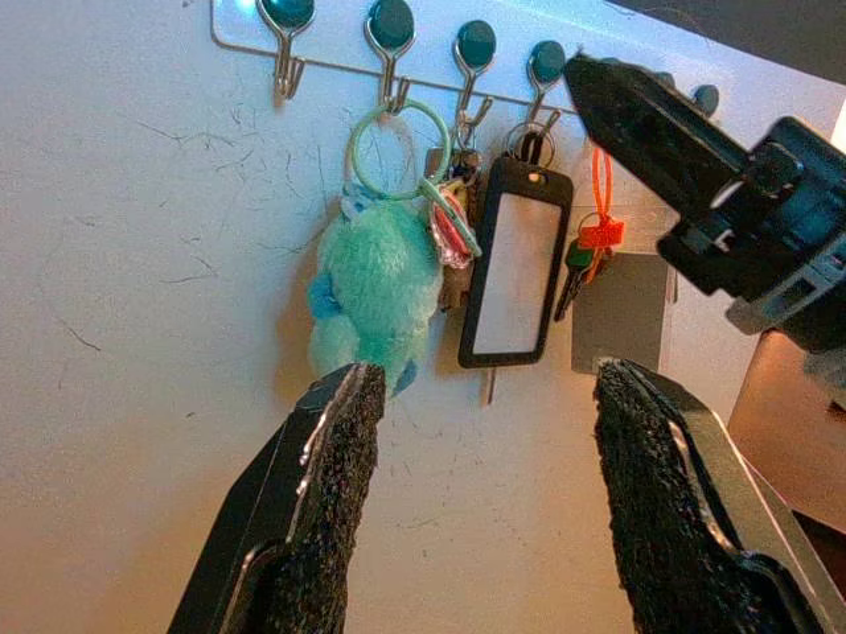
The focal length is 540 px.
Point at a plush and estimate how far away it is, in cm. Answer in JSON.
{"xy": [374, 289], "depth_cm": 16.4}
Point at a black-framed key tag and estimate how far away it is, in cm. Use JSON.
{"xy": [530, 197], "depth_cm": 21.0}
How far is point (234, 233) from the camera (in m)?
0.16
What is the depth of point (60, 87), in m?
0.13
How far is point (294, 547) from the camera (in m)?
0.07
